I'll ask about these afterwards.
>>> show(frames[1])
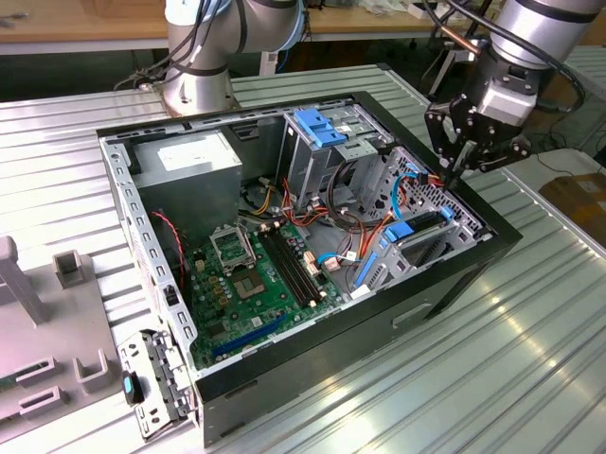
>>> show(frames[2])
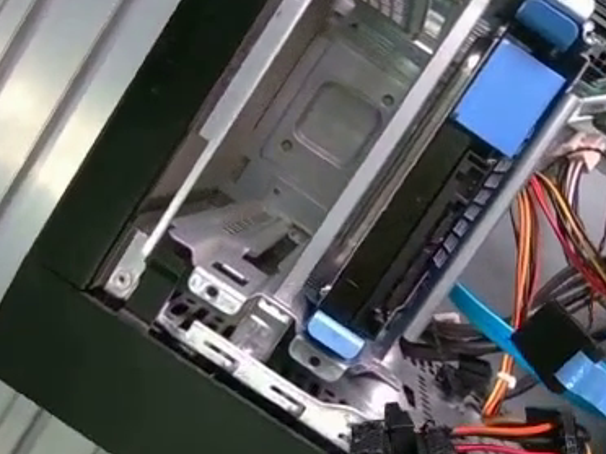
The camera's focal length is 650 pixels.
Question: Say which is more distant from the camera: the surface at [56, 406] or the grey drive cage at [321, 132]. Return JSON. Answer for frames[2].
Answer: {"result": "grey drive cage at [321, 132]"}

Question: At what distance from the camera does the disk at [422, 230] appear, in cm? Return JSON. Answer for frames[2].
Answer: {"result_cm": 18.4}

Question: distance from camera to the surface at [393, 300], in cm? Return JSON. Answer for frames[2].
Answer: {"result_cm": 18.9}

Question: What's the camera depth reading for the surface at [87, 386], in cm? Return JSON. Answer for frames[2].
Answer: {"result_cm": 18.1}

